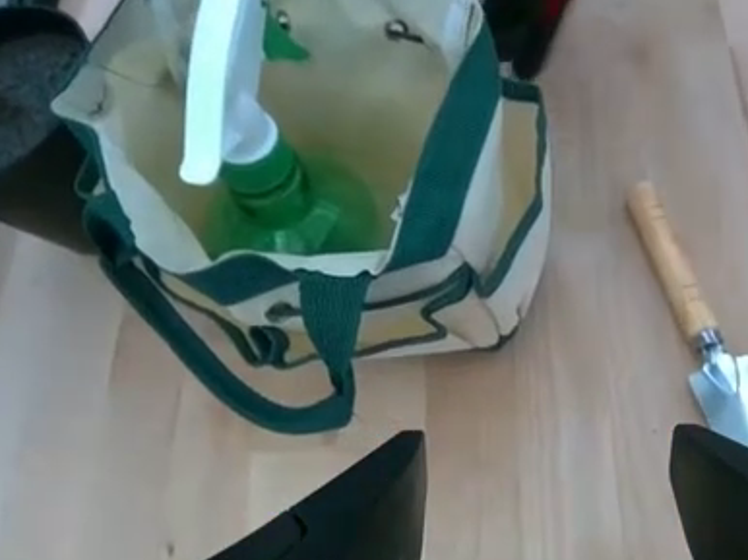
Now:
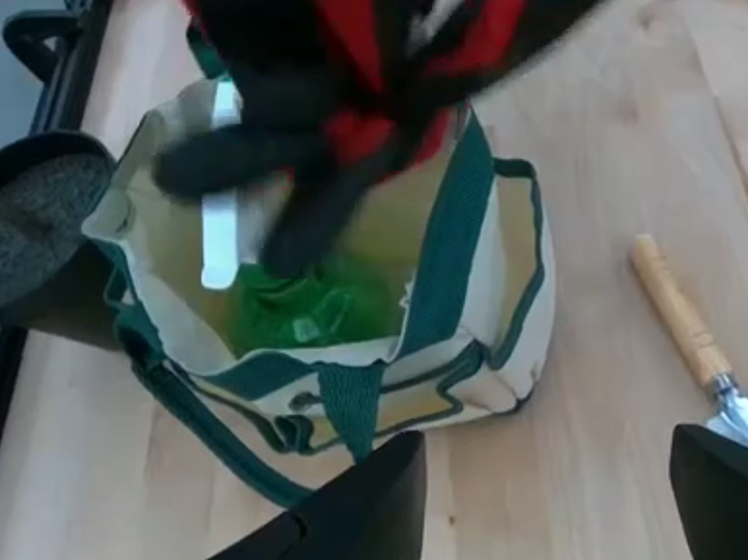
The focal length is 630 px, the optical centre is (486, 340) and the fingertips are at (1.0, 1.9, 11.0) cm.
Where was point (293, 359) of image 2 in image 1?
[274, 264]
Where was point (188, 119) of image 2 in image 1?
out of view
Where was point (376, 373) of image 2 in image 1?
[361, 285]
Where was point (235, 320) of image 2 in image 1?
[213, 222]
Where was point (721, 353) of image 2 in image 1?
[710, 308]
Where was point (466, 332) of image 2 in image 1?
[457, 253]
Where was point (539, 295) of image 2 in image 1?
[535, 226]
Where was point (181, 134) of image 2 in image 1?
[167, 14]
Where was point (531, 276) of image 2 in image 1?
[530, 203]
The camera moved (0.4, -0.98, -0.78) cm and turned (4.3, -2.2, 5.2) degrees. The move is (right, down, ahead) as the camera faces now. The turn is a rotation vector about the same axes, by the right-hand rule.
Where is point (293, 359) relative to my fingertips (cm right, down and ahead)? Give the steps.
Same point in image 1: (274, 264)
Lens distortion: small
With the camera's turn undone = (274, 264) rotated by (-4.3, 2.2, -5.2) degrees = (298, 330)
Parallax in y = 330 - 359 = -29 px
Pixels from centre = 330 - 340 = -10 px
Depth = (focal length · move down - pixels from centre · move ahead) / parallax = (630 · (-0.98) - (-10) · (-0.78)) / (-29) = (-617.4 - 7.8) / (-29) = -625.2 / (-29) = 21.6 cm
Right of the camera = (x - centre x) · depth / focal length = (293 - 486) · 21.6 / 630 = -6.6 cm
Down from the camera = (y - centre y) · depth / focal length = (359 - 340) · 21.6 / 630 = 0.7 cm
From the fingertips = (right, down, depth) - fingertips = (-6.6, 0.7, 21.6) - (1.0, 1.9, 11.0) = (-7.6, -1.2, 10.6) cm
If I closed now, would that point be between the fingertips? no
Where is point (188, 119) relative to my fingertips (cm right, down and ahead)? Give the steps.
Same point in image 1: out of view, so can't triangulate
Depth by eye ≈ 28.1 cm
Right of the camera ≈ -13.4 cm
Down from the camera ≈ -10.0 cm
From the fingertips = (right, down, depth) - fingertips = (-13.4, -10.0, 28.1) - (1.0, 1.9, 11.0) = (-14.4, -11.9, 17.1) cm
If I closed now, would that point be between the fingertips? no
